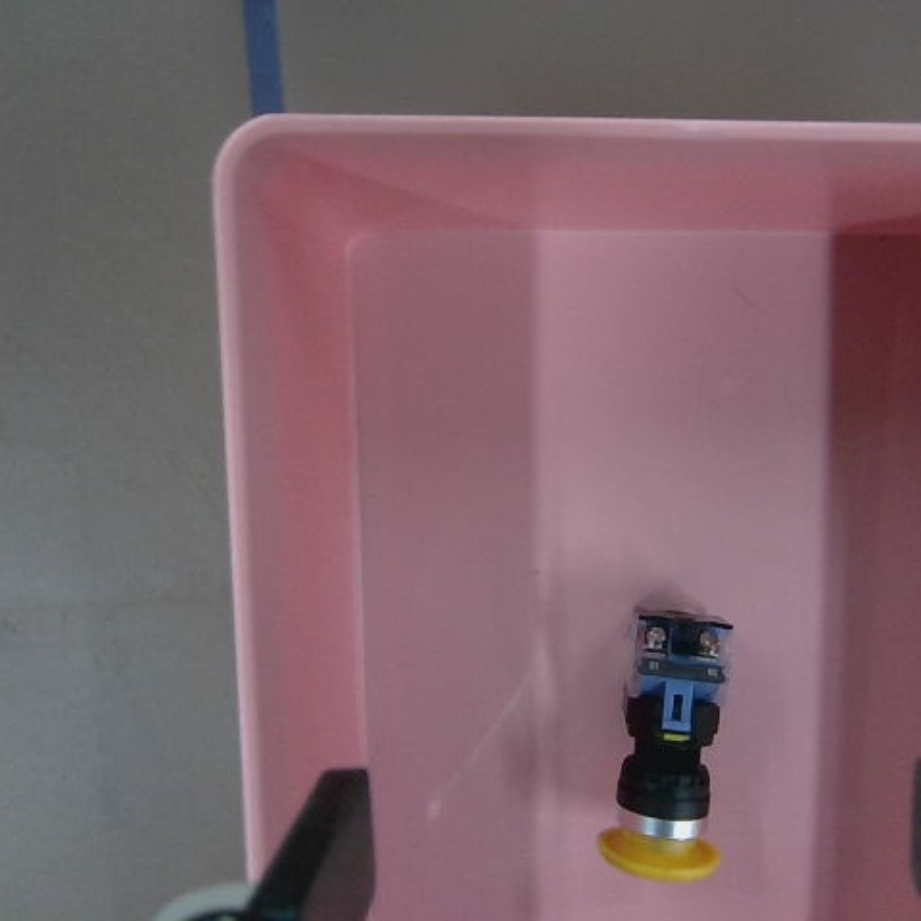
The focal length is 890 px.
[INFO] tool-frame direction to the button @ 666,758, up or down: down
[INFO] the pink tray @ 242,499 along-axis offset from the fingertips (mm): 36
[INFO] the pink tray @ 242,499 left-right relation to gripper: left
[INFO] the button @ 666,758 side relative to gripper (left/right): right
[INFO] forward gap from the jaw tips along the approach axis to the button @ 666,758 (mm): 103
